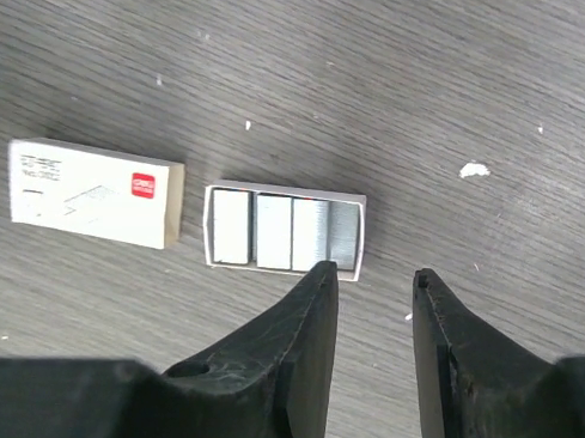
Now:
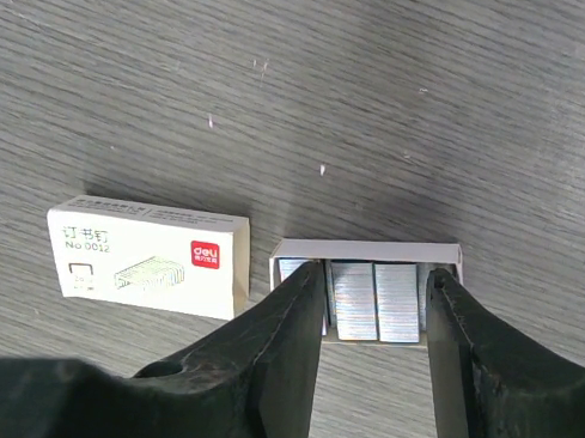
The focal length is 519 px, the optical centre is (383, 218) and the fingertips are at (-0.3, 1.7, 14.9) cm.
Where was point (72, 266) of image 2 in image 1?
[25, 192]
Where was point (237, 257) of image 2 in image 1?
[171, 196]
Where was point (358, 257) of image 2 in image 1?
[280, 193]
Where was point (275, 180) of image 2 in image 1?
[209, 132]
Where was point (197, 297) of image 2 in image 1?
[133, 226]
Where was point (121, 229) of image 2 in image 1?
[74, 161]
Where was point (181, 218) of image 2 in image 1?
[126, 156]
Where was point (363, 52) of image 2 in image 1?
[284, 30]
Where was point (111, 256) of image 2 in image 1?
[61, 185]
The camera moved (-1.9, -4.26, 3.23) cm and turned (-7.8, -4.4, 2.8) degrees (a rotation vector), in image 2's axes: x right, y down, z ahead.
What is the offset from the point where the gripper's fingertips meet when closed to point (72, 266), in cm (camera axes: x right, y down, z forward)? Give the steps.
Match in image 1: (25, 192)
Lens distortion: small
With the camera's turn undone = (25, 192) rotated by (7.8, 4.4, -2.8) degrees = (74, 139)
Shift in y = 139 − 266 = -127 px
Pixels from centre = 139 − 218 = -79 px
Depth = (focal length × move down − pixels from centre × move ahead) ÷ shift = (519 × (-4.26) − (-79) × 3.23) ÷ (-127) = (-2210.94 − (-255.17)) ÷ (-127) = -1955.77 ÷ (-127) = 15.4 cm
Right of the camera = (x − centre x) × depth ÷ focal length = (72 − 383) × 15.4 ÷ 519 = -9.2 cm
Down from the camera = (y − centre y) × depth ÷ focal length = (266 − 218) × 15.4 ÷ 519 = 1.4 cm
From the fingertips = (right, down, depth) − fingertips = (-9.2, 1.4, 15.4) − (-0.3, 1.7, 14.9) = (-8.9, -0.3, 0.5) cm
Is that point where the fingertips would close? no
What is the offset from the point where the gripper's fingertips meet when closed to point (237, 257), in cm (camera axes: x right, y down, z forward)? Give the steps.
Match in image 1: (171, 196)
Lens distortion: small
With the camera's turn undone = (171, 196) rotated by (7.8, 4.4, -2.8) degrees = (211, 135)
Shift in y = 135 − 257 = -122 px
Pixels from centre = 135 − 218 = -83 px
Depth = (focal length × move down − pixels from centre × move ahead) ÷ shift = (519 × (-4.26) − (-83) × 3.23) ÷ (-122) = (-2210.94 − (-268.09)) ÷ (-122) = -1942.85 ÷ (-122) = 15.9 cm
Right of the camera = (x − centre x) × depth ÷ focal length = (237 − 383) × 15.9 ÷ 519 = -4.5 cm
Down from the camera = (y − centre y) × depth ÷ focal length = (257 − 218) × 15.9 ÷ 519 = 1.2 cm
From the fingertips = (right, down, depth) − fingertips = (-4.5, 1.2, 15.9) − (-0.3, 1.7, 14.9) = (-4.2, -0.5, 1.0) cm
Is that point where the fingertips would close? maybe
